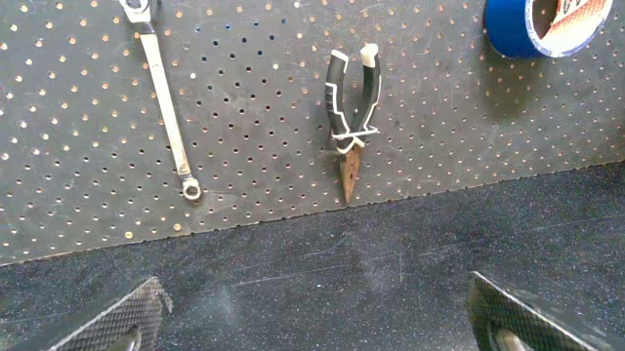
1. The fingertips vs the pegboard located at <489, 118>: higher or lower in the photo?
lower
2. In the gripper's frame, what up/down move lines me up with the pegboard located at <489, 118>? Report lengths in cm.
down by 2.8
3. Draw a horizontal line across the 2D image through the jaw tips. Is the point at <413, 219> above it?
yep
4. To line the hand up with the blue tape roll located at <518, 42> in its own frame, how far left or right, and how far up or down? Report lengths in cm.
right by 18.3 / up by 5.5
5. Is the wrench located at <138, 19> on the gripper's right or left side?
left
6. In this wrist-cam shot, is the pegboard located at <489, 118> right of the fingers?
yep
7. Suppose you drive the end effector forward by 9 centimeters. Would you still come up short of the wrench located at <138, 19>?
yep
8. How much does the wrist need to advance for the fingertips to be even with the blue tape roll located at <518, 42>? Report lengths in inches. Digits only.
10.3
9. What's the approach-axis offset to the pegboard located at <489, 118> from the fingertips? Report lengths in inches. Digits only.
11.7
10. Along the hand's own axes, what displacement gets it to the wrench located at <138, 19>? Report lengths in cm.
left by 14.6 / up by 7.5 / forward by 19.9
